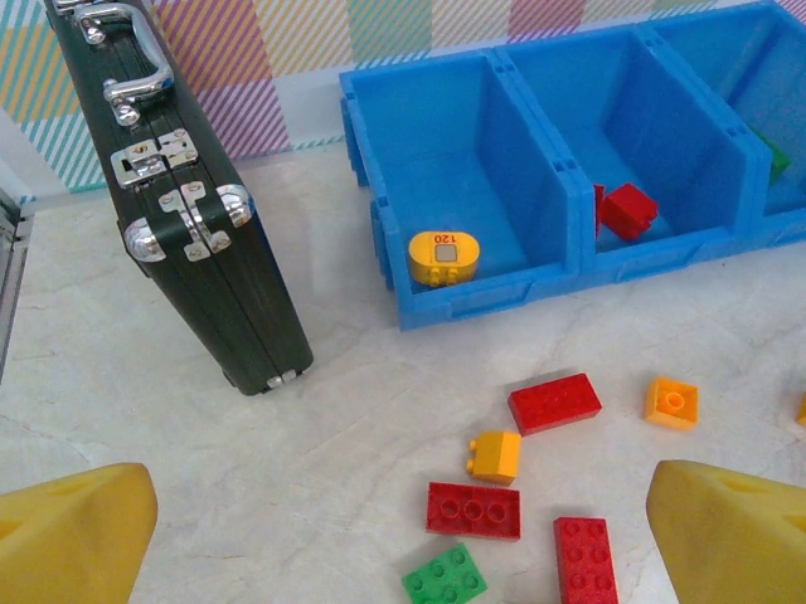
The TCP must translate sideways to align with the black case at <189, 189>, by 10.3 cm left.
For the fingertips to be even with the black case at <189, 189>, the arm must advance 17.7 cm.
